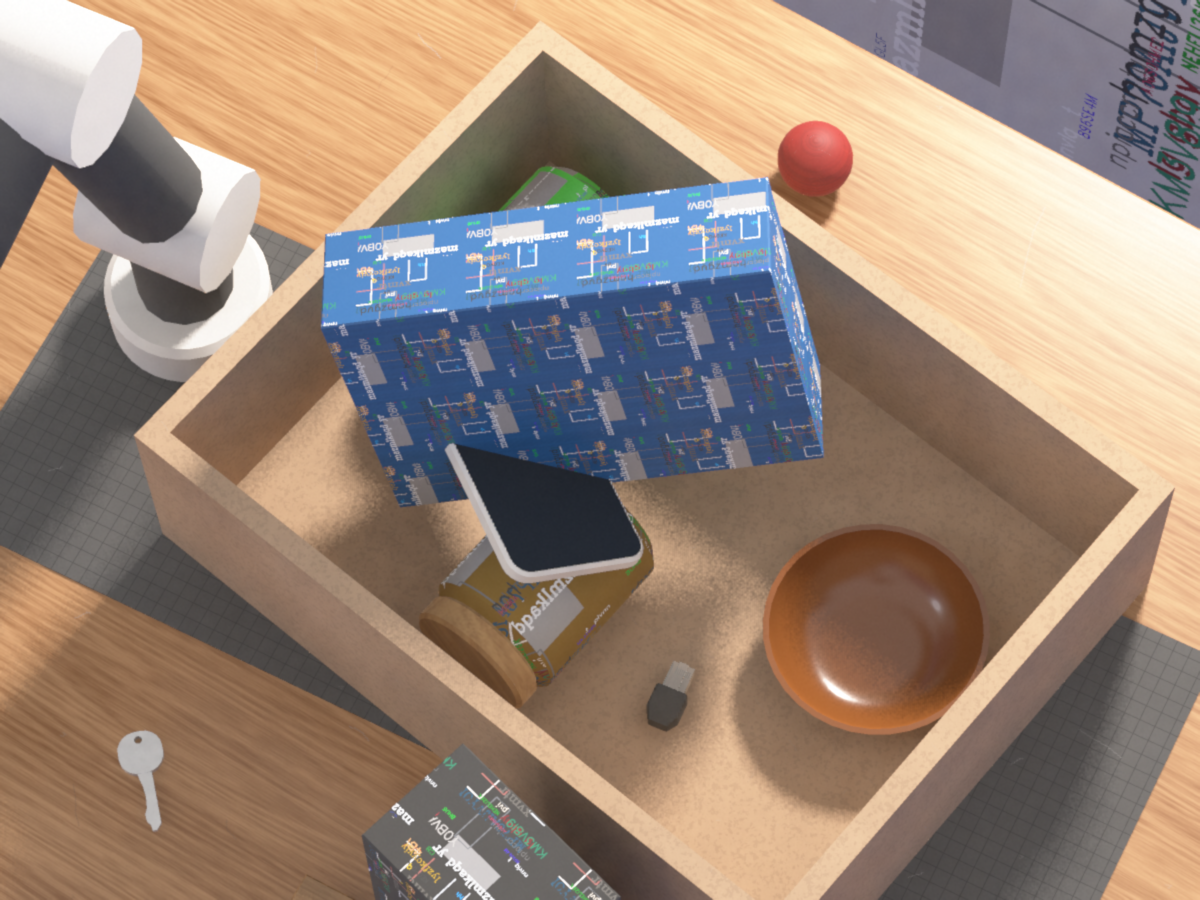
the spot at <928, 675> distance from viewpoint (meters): 2.03
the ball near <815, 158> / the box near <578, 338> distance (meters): 0.27
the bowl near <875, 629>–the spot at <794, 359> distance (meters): 0.19
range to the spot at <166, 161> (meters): 1.92
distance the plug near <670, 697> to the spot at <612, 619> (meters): 0.06
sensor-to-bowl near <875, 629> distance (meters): 2.05
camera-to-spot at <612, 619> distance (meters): 2.05
